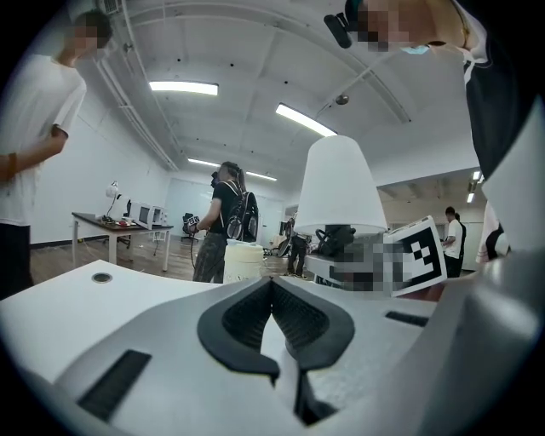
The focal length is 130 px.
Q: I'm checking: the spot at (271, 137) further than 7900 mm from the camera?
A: No
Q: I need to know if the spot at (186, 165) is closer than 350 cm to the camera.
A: No
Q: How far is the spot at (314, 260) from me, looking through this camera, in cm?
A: Approximately 19.3 cm
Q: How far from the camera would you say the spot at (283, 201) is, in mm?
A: Approximately 6131 mm
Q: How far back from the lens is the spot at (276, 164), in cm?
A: Approximately 511.9 cm
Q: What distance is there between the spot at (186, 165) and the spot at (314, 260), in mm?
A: Approximately 6184 mm
